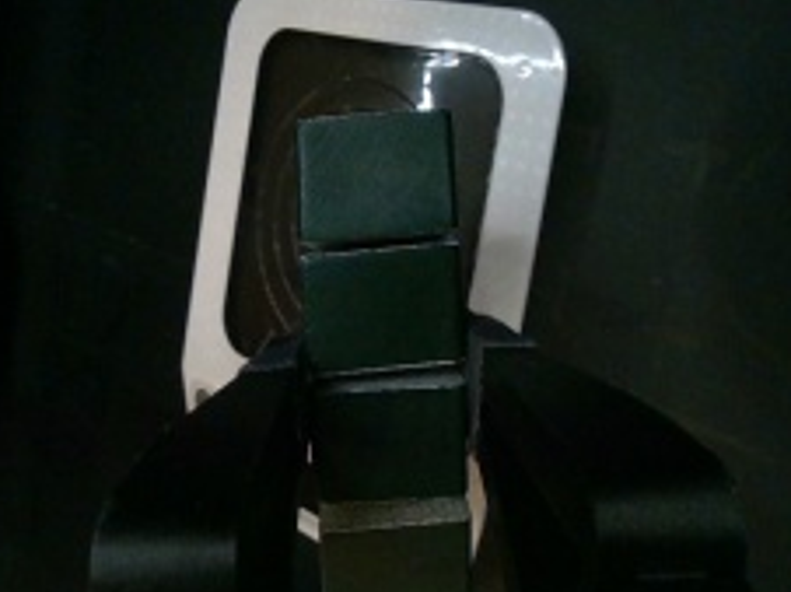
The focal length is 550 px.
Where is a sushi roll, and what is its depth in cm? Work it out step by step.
Position in the image: (379, 197)
Endpoints: (300, 180), (451, 174)
Apparent span = sqrt((451 - 300)^2 + (180 - 174)^2) = 151 px
Actual span ≈ 3.5 cm
Depth = focal length * actual span / apparent span = 550 * 3.5 / 151 = 12.7 cm
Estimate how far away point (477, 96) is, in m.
0.213
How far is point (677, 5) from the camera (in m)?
0.201
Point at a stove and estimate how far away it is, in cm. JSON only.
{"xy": [519, 61], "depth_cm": 20.4}
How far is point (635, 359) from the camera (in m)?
0.207
